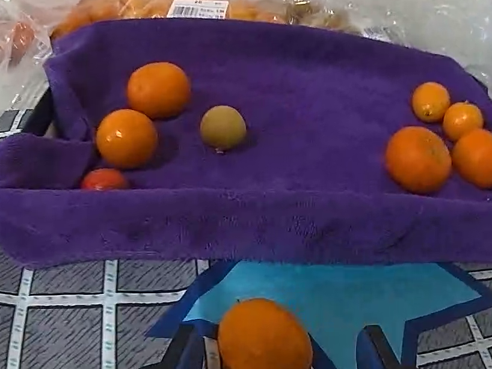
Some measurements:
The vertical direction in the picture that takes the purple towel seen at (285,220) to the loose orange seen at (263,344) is down.
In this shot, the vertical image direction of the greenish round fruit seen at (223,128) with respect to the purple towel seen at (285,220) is up.
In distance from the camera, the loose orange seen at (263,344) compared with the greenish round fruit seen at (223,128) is closer.
